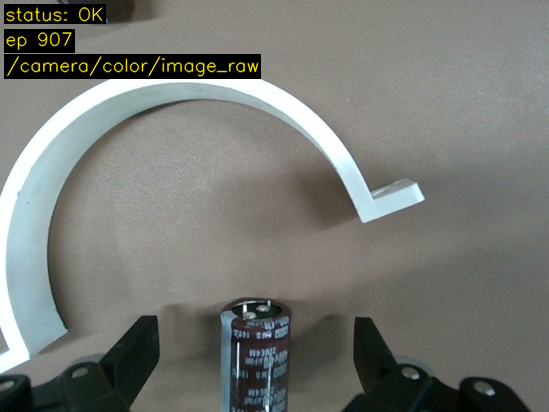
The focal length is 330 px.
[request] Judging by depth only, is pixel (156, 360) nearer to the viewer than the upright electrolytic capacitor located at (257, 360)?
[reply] nope
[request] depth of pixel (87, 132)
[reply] approximately 0.144 metres
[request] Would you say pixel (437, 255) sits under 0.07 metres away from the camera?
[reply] nope
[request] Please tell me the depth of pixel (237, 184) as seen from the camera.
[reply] approximately 0.154 metres
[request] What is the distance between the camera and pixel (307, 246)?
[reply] approximately 0.154 metres
